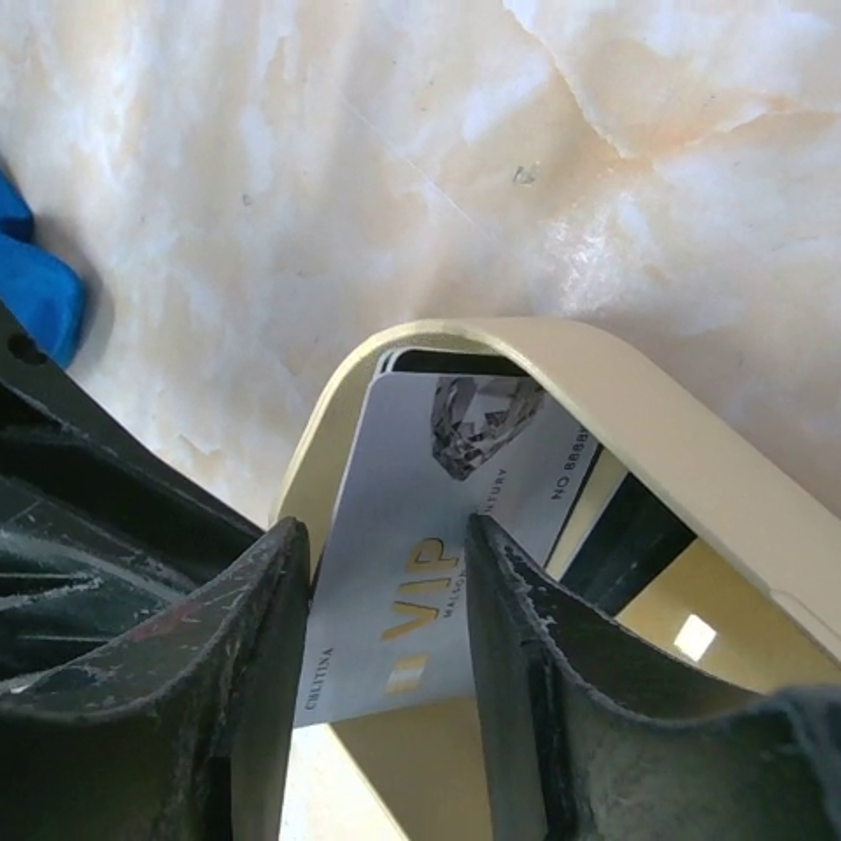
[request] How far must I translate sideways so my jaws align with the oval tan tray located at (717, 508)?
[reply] Looks like 1.8 in right.
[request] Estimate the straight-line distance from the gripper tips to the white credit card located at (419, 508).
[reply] The fingertips are 0.5 in from the white credit card located at (419, 508).
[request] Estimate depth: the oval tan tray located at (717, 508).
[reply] Maybe 4.1 in.
